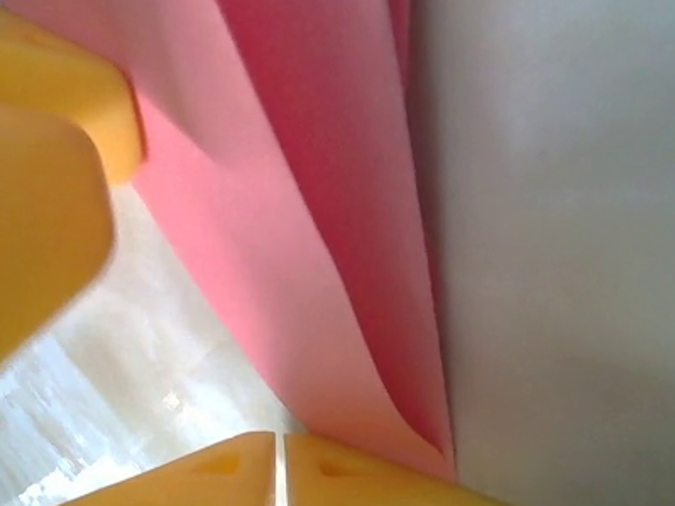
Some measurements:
[request] What's the range from the camera to point (230, 141)? Tell me briefly.
[reply] Somewhere near 7.2cm.
[request] distance point (210, 34) and point (139, 341)
Answer in a sentence.
[reply] I'd say 6.4cm.
[request] Of point (139, 341) and point (203, 498), which sits deeper in the scene? Answer in a sentence.
[reply] Point (139, 341), it's more distant.
